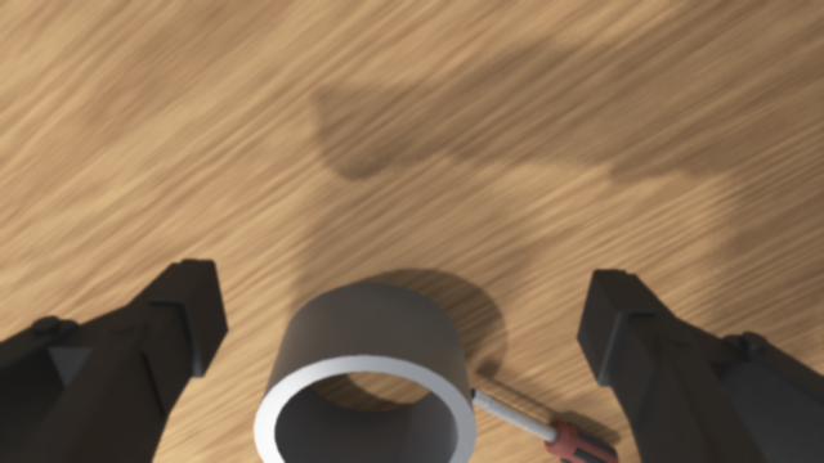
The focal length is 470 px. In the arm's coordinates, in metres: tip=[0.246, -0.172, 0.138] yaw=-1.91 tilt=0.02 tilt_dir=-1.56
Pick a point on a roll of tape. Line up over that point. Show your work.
Roll of tape: at (367, 344)
Going straight down, the gripper lands at: (402, 188)
Offset right in the image ≈ -0.013 m
Offset up in the image ≈ -0.047 m
Image right, in the arm's axes = (cos(yaw), sin(yaw)) = (cos(-1.91), sin(-1.91)) = (-0.333, -0.943)
Image up, in the arm's axes = (-sin(yaw), cos(yaw)) = (0.943, -0.333)
Move = offset right × image right + offset up × image up = -0.013 × (-0.333, -0.943) + (-0.047) × (0.943, -0.333) = (-0.040, 0.028) m
Goal = tip + move = (0.246, -0.172) + (-0.040, 0.028) = (0.206, -0.144) m
Distance to move = √((-0.040)² + 0.028²) = 0.049 m
Lined up already (within 0.02 m)? 0.049 ≥ 0.02, so no
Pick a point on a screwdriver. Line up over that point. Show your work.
Screwdriver: at (554, 435)
Going straight down, the gripper lands at: (402, 188)
Offset right in the image ≈ 0.083 m
Offset up in the image ≈ -0.133 m
Image right, in the arm's axes = (cos(yaw), sin(yaw)) = (cos(-1.91), sin(-1.91)) = (-0.333, -0.943)
Image up, in the arm's axes = (-sin(yaw), cos(yaw)) = (0.943, -0.333)
Move = offset right × image right + offset up × image up = 0.083 × (-0.333, -0.943) + (-0.133) × (0.943, -0.333) = (-0.153, -0.034) m
Goal = tip + move = (0.246, -0.172) + (-0.153, -0.034) = (0.093, -0.206) m
Distance to move = √((-0.153)² + (-0.034)²) = 0.157 m
Lined up already (within 0.02 m)? 0.157 ≥ 0.02, so no
